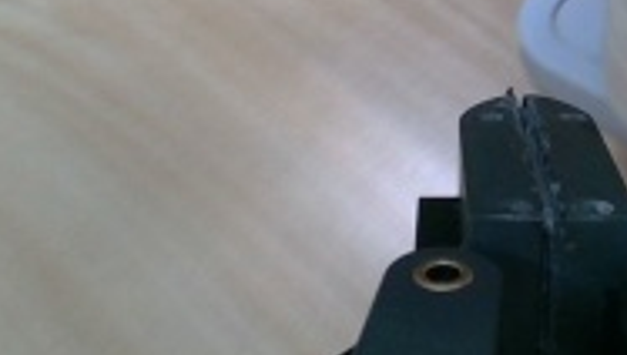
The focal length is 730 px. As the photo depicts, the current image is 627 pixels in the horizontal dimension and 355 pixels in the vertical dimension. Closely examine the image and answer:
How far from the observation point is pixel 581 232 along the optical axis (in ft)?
0.232

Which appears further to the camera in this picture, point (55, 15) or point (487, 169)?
point (55, 15)

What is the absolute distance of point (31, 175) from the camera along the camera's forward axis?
24.1 cm

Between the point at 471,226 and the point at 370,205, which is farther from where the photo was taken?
the point at 370,205

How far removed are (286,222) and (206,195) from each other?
2.7cm

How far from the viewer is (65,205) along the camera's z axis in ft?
0.754

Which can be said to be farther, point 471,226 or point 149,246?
point 149,246

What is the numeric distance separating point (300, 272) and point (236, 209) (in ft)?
0.094

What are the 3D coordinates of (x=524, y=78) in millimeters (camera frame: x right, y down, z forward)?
(60, -28, 200)

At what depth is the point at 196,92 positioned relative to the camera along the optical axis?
0.237 metres

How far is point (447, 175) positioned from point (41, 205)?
0.120m

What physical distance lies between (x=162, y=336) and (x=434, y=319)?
144 millimetres

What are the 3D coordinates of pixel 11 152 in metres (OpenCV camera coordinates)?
(-0.091, -0.009, 0.249)

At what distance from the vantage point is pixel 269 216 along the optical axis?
0.205 meters

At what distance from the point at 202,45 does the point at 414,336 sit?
19.9 centimetres

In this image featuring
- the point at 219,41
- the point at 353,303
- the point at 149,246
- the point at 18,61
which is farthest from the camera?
the point at 18,61

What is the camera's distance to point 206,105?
23.3 centimetres

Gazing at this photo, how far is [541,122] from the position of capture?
0.300 ft

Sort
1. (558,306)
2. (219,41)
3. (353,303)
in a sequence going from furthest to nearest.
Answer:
(219,41)
(353,303)
(558,306)

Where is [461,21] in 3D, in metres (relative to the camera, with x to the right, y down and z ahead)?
(0.045, -0.048, 0.217)

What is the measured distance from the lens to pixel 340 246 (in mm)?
193

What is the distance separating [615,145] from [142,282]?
130mm

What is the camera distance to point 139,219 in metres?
0.219
